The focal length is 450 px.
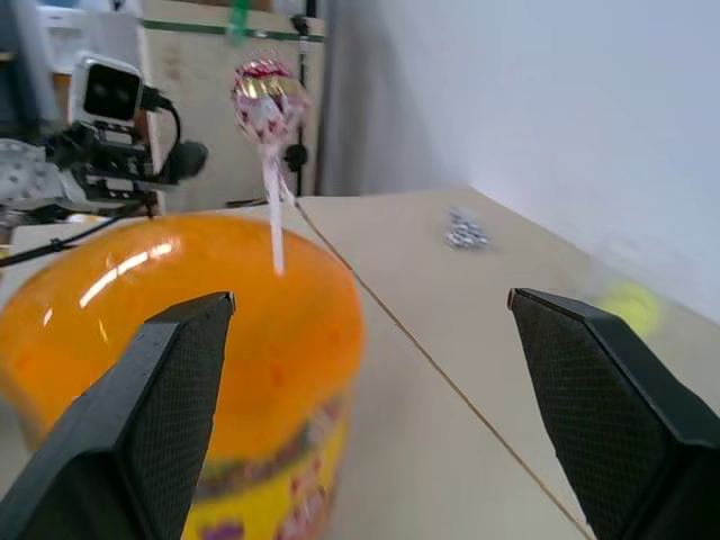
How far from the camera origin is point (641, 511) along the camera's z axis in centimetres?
6.0

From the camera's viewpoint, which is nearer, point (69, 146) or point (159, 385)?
point (159, 385)

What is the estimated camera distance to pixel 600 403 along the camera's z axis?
68mm

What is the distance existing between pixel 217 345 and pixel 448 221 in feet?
2.138

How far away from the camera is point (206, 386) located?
0.083 metres

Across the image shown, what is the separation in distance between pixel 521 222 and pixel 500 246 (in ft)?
0.388

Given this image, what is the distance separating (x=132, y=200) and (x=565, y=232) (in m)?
0.625

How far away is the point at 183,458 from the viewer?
0.237ft

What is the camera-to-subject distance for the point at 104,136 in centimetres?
30.4

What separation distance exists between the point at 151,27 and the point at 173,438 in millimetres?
1005

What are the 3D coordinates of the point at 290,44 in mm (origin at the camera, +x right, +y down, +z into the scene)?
(-133, -493, 969)

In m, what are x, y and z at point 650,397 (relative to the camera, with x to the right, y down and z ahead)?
(0.041, 0.018, 0.060)

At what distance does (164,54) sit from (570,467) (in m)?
1.027

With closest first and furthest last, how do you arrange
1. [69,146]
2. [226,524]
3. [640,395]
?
1. [640,395]
2. [226,524]
3. [69,146]

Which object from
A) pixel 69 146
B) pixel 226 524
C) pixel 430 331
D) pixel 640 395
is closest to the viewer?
pixel 640 395

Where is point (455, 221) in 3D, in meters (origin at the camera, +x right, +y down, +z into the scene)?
(0.158, -0.073, 0.676)

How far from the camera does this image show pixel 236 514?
0.162m

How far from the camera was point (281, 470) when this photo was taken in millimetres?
163

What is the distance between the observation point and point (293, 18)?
3.138ft

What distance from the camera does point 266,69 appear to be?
0.488 feet

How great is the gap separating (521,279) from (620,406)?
522 mm

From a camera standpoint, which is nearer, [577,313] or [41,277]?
[577,313]

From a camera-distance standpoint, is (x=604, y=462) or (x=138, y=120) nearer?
(x=604, y=462)
